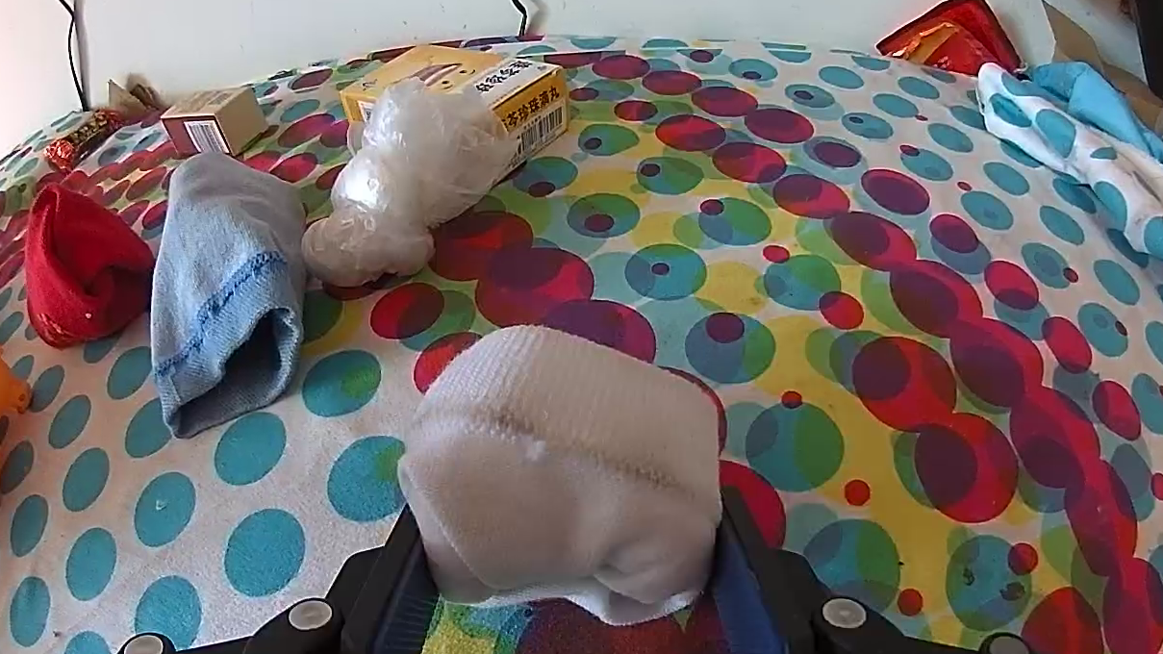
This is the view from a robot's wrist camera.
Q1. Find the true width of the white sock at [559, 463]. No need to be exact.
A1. 54 mm

